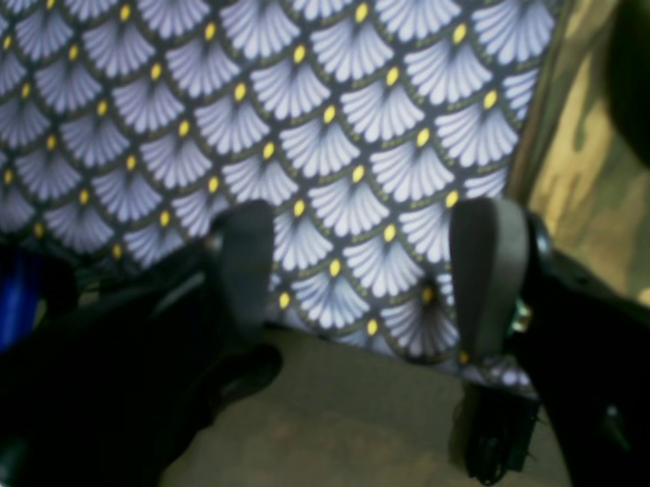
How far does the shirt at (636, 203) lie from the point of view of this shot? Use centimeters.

12.1 centimetres

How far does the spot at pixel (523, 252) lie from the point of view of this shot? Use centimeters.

7.3 centimetres

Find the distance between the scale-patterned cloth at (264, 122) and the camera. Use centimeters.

15.8 centimetres

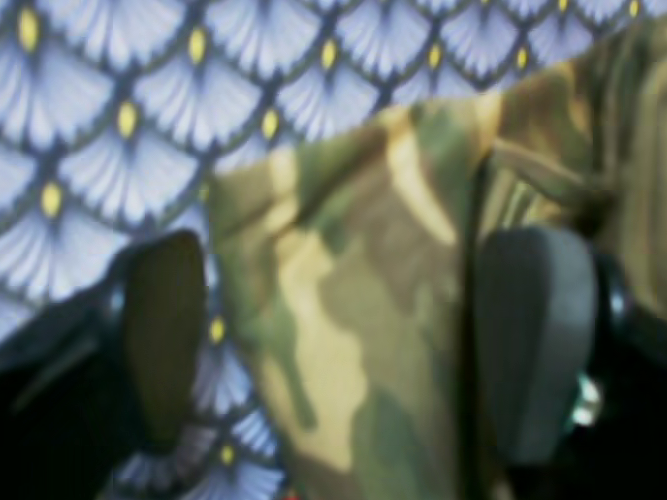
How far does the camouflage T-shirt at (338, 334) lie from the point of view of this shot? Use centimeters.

15.6 centimetres

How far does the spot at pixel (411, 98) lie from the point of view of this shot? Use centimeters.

17.3 centimetres

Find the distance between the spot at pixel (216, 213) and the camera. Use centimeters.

14.8 centimetres

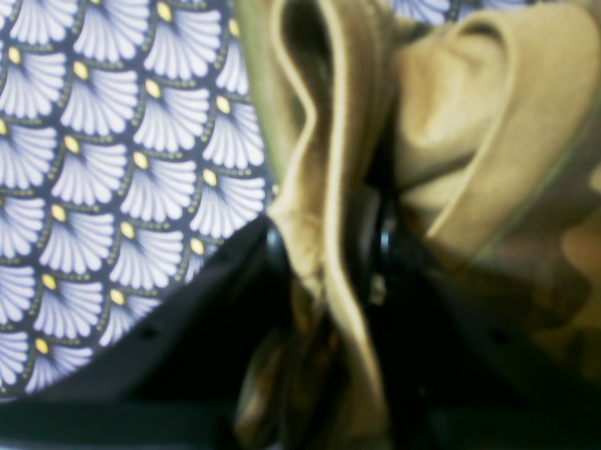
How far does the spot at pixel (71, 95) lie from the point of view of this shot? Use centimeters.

12.5 centimetres

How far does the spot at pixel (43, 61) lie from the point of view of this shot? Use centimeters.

12.4 centimetres

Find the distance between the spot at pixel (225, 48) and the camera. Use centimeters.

11.8 centimetres

